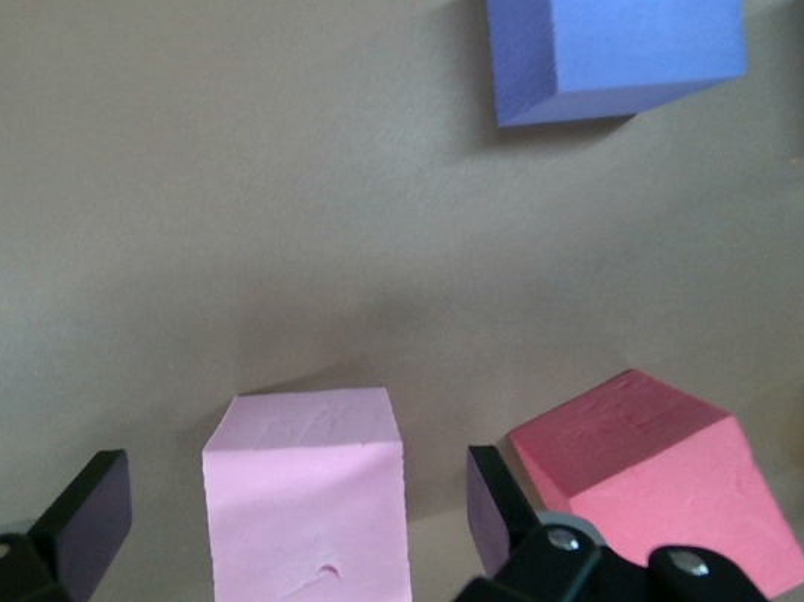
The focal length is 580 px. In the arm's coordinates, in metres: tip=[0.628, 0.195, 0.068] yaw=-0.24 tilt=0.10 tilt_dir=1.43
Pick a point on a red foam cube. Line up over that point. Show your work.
Red foam cube: at (653, 477)
Going straight down, the gripper lands at: (304, 427)
Gap right in the image ≈ 0.113 m
Gap up in the image ≈ -0.016 m
Image right, in the arm's axes = (cos(yaw), sin(yaw)) = (cos(-0.24), sin(-0.24)) = (0.971, -0.238)
Image up, in the arm's axes = (-sin(yaw), cos(yaw)) = (0.238, 0.971)
Move = gap right × image right + gap up × image up = 0.113 × (0.971, -0.238) + (-0.016) × (0.238, 0.971) = (0.106, -0.042) m
Target = tip + move = (0.628, 0.195) + (0.106, -0.042) = (0.734, 0.153) m
Distance to move = √(0.106² + (-0.042)²) = 0.114 m
Lined up already (within 0.02 m)? 0.114 ≥ 0.02, so no
